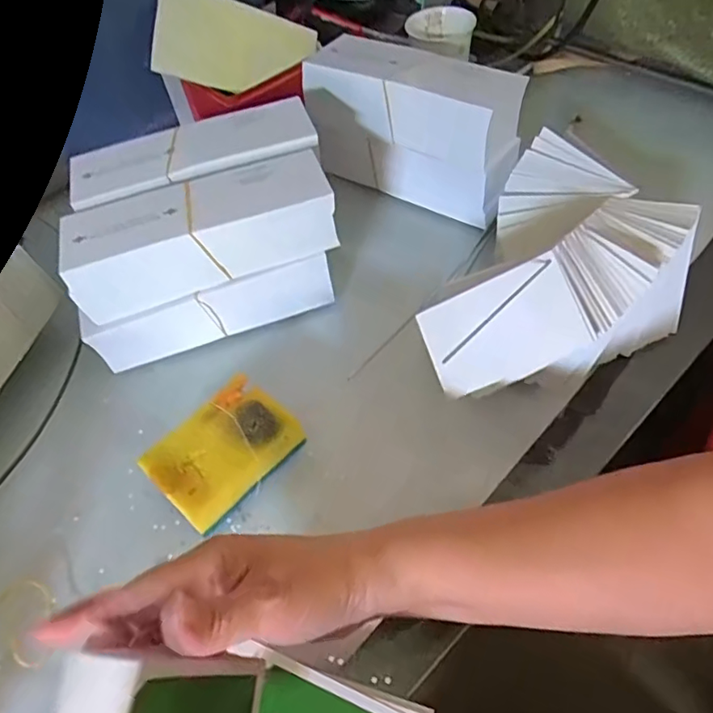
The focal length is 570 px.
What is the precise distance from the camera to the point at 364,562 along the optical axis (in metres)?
0.28

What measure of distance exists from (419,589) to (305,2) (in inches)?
28.66

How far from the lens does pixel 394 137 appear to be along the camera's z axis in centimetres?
53.8

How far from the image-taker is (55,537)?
40.8 cm

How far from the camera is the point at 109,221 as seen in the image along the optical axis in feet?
1.41

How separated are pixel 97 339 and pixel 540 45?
1.970ft

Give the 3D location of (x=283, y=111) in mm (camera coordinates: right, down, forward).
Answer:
(-61, -202, 475)

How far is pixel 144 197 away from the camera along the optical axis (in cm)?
44.4

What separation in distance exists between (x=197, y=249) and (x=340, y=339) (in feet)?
0.51

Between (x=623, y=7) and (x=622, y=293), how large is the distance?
421 millimetres

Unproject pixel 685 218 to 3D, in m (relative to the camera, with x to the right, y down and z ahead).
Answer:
(0.247, -0.104, 0.431)

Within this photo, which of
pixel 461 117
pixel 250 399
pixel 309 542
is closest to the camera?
pixel 309 542

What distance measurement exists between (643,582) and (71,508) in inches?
14.80

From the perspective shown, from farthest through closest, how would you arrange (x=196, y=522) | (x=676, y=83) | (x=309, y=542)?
(x=676, y=83)
(x=196, y=522)
(x=309, y=542)

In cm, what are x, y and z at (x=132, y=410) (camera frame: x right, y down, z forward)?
(-18.2, 4.4, 46.4)

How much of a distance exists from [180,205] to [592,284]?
29.6cm

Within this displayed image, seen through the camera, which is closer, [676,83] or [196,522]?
[196,522]

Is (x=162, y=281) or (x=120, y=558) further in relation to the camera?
(x=162, y=281)

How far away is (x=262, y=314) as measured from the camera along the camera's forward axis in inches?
19.55

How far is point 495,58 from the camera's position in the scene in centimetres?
72.5

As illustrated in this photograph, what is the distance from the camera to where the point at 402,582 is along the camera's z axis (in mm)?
275

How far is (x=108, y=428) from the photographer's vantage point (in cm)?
45.7

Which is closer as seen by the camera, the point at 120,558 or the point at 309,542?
the point at 309,542
